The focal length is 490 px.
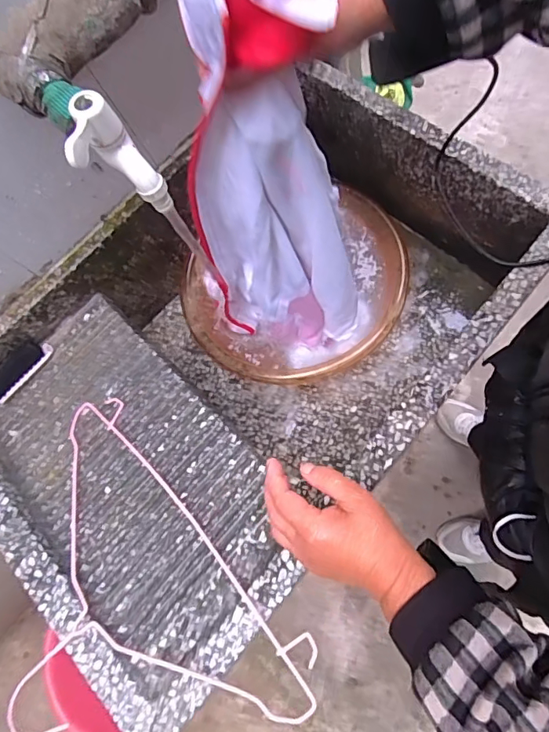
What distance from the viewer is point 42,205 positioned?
548mm

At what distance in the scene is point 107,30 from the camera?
0.40m

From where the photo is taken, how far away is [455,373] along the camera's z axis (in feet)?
1.57

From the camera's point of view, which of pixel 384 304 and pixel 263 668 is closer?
pixel 384 304

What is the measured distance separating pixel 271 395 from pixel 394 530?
367 mm

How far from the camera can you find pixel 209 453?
52.9cm

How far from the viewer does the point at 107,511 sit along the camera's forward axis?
543 mm

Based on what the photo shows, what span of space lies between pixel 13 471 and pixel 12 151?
350 millimetres

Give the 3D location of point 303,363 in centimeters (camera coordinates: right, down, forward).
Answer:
(4.2, -0.7, 68.1)

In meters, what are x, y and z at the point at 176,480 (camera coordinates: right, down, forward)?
(-0.097, 0.113, 0.527)

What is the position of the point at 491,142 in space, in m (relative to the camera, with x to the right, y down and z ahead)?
(0.707, -0.728, 1.451)

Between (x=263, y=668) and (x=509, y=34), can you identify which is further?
(x=263, y=668)

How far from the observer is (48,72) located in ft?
1.24

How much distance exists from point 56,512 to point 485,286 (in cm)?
62.3

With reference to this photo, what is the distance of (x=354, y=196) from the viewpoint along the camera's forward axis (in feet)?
2.15

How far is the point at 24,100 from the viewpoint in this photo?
15.31 inches

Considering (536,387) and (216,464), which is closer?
(536,387)

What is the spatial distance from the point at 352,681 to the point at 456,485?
488mm

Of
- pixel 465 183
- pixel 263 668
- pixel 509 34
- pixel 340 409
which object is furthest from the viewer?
pixel 263 668

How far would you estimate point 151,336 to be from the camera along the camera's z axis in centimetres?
79.5

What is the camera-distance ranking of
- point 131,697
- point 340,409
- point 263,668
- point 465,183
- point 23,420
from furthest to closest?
point 263,668
point 340,409
point 23,420
point 465,183
point 131,697

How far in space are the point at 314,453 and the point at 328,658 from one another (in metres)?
0.73

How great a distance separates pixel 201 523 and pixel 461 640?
260 millimetres
